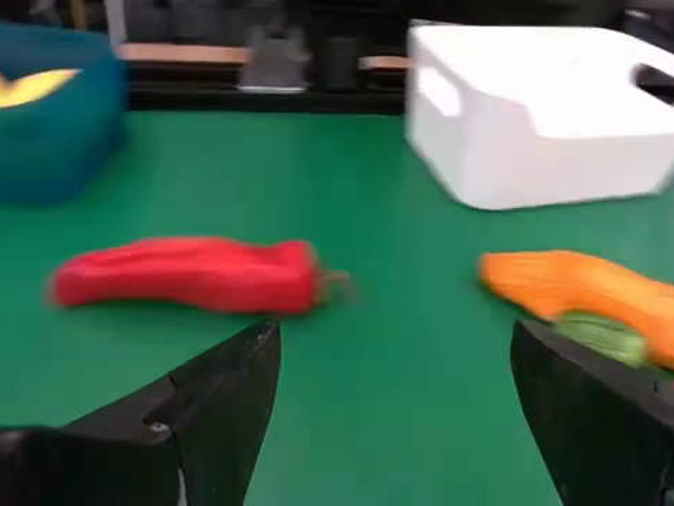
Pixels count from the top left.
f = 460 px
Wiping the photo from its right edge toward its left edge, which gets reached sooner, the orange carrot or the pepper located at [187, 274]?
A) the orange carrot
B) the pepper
A) the orange carrot
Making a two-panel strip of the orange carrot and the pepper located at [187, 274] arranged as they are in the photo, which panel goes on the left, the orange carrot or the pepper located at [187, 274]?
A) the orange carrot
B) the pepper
B) the pepper
